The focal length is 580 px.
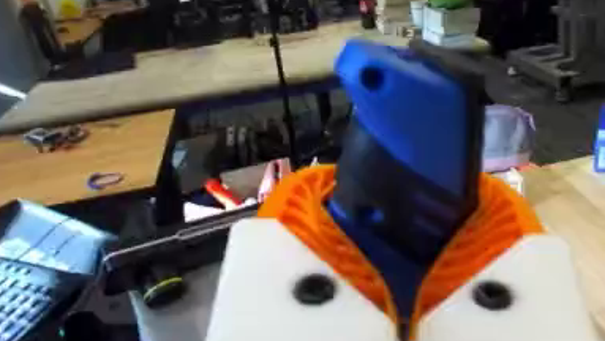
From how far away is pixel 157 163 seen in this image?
5.173 ft

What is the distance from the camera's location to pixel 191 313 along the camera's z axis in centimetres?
27.6

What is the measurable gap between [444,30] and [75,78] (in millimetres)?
1665

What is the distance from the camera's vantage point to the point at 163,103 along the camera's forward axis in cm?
224.6

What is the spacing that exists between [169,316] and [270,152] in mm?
2551

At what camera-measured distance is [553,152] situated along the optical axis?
2886 millimetres

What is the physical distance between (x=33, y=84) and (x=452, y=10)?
7.100 ft

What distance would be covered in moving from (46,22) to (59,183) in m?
2.17

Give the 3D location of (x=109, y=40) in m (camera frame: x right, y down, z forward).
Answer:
(-1.308, -0.906, 4.179)

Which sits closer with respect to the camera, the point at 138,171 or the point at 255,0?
the point at 138,171

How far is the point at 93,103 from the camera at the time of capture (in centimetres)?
230.5

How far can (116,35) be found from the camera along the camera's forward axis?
4171 millimetres

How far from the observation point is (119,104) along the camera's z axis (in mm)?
2240

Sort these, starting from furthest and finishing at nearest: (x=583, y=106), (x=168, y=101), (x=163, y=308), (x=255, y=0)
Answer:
(x=255, y=0) > (x=583, y=106) > (x=168, y=101) > (x=163, y=308)

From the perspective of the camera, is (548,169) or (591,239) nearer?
(591,239)

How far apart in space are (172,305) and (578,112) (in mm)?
3545

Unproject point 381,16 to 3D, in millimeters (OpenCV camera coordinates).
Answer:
(394, -771, 2827)

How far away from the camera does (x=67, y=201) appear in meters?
1.45

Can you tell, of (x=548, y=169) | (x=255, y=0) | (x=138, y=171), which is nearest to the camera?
(x=548, y=169)

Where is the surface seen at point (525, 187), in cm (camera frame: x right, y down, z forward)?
(35.6, 2.8, 88.9)

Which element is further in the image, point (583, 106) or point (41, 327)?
point (583, 106)

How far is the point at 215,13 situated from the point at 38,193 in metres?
2.28

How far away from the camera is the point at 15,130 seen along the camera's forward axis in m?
2.16
